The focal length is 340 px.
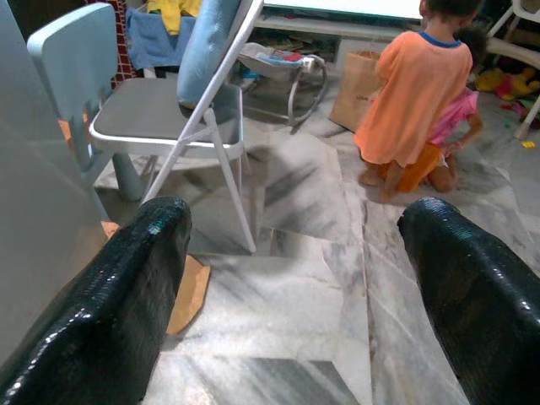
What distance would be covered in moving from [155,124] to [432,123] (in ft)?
2.85

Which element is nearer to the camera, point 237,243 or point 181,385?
point 181,385

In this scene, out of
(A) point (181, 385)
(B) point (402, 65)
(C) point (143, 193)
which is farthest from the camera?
(C) point (143, 193)

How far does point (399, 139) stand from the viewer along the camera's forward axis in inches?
45.54

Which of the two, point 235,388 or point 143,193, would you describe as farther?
point 143,193

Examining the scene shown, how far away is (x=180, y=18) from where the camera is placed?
5.343 ft

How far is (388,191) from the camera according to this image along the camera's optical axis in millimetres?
1323

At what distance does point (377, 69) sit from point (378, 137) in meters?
0.23

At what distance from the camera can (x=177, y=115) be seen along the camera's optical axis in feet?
2.98

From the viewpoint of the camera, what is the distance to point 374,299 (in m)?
0.99

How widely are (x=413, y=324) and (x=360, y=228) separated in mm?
366

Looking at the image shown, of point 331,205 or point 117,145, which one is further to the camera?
point 331,205

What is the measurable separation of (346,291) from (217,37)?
2.503 ft

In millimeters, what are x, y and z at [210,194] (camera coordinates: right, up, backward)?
(-221, 17, -1301)

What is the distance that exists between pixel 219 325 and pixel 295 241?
0.37 metres

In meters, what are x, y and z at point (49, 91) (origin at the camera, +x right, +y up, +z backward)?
(-0.435, 0.213, -0.678)

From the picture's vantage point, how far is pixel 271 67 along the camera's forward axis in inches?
57.40

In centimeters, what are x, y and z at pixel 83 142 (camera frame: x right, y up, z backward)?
(-46.3, 14.2, -85.8)

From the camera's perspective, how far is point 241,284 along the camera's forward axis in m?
1.01

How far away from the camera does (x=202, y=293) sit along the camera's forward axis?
0.95m

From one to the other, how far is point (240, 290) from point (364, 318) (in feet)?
1.16

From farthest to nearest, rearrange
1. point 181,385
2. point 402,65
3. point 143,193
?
point 143,193 → point 402,65 → point 181,385

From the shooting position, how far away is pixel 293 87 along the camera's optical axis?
156.0cm
